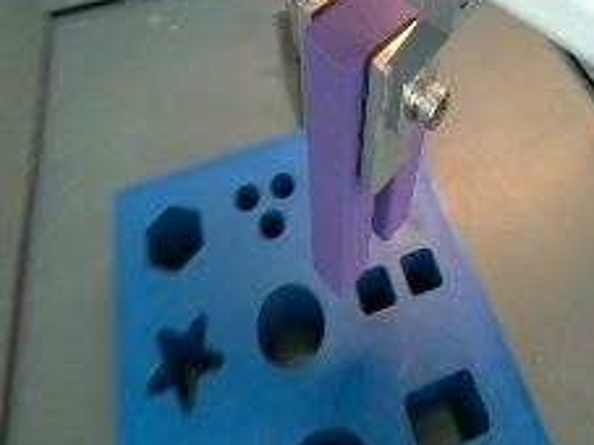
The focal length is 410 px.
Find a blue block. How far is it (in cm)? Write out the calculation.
Position in the image: (215, 270)
Edges: (119, 344), (504, 340)
Size in the image = sqrt((504 - 119)**2 + (344 - 340)**2) = 385 px
Physical size ~ 23.4 cm
Depth = focal length * physical size / size in the image = 410 * 23.4 / 385 = 24.9 cm
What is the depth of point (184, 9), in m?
0.47
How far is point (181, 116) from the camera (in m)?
0.40
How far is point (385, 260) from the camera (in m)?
0.27
